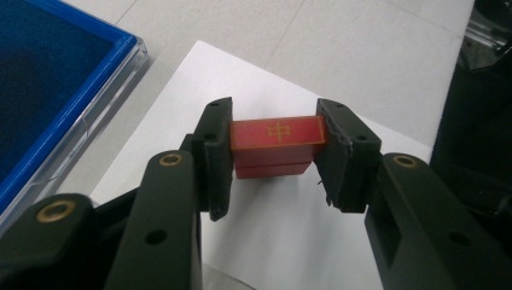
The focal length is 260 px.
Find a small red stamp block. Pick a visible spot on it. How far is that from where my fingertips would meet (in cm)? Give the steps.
Where the fingertips would meet: at (267, 133), depth ≈ 10.8 cm
Small red stamp block: at (275, 144), depth ≈ 9.6 cm
Ahead = object depth - fingertip depth = 9.6 - 10.8 = -1.2 cm
Right of the fingertips ≈ 0.3 cm
Down from the fingertips ≈ 0.4 cm
Total distance = √(ahead² + right² + down²) = √((-1.2)² + 0.3² + 0.4²) = 1.3 cm
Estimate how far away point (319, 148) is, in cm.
10.1
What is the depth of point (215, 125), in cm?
8.9
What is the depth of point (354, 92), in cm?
15.5
